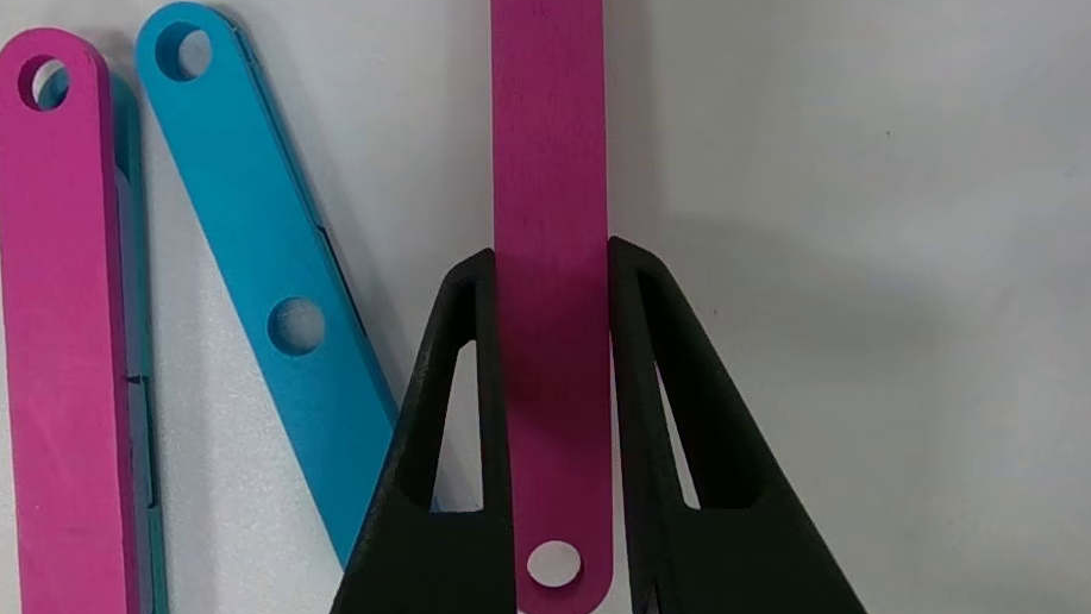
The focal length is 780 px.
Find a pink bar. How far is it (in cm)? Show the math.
Position in the image: (54, 145)
Opposite edges: (8, 374), (124, 368)
Apparent size = √((124 - 8)² + (374 - 368)²) = 116 px
Physical size ≈ 2.1 cm
Distance = focal length × physical size / apparent size = 780 × 2.1 / 116 = 14.1 cm
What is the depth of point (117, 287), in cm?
13.2
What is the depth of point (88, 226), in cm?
12.9
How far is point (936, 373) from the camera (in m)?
0.12
